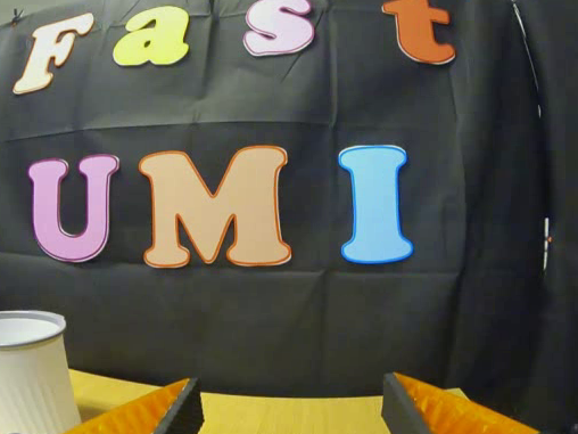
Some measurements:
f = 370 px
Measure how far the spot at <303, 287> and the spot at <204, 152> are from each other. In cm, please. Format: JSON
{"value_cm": 37.7}
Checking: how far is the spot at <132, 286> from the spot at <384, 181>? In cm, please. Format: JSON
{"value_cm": 59.1}
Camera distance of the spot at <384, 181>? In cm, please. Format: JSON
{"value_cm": 73.4}
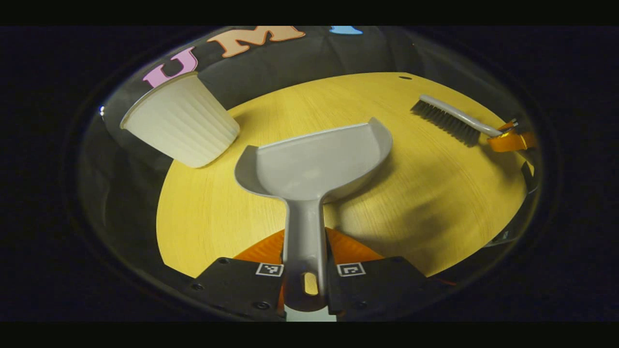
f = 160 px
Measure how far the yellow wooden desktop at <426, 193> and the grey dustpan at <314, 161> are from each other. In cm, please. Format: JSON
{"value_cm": 14.9}
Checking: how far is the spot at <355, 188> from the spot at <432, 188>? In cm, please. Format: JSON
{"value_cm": 10.1}
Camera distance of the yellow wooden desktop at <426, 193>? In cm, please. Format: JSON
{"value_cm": 14.0}
